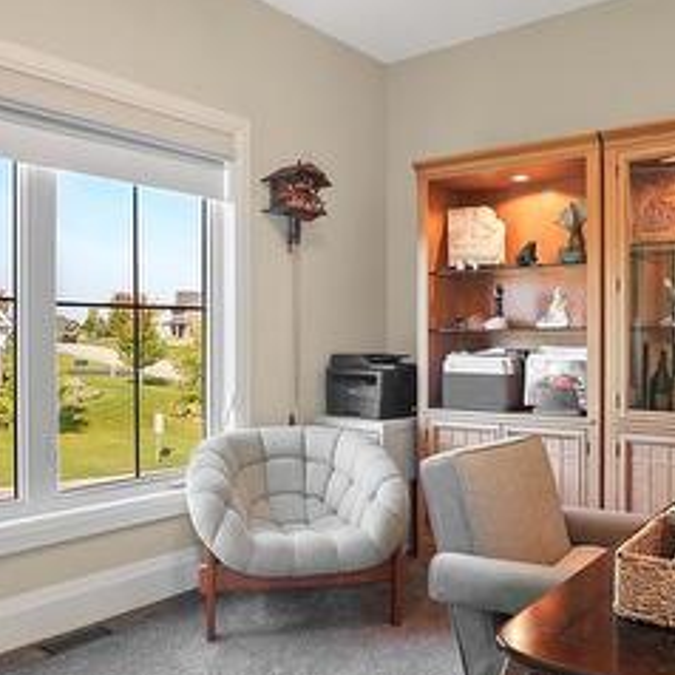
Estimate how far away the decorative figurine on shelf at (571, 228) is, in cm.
331.4
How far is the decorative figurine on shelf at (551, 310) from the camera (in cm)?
339.1
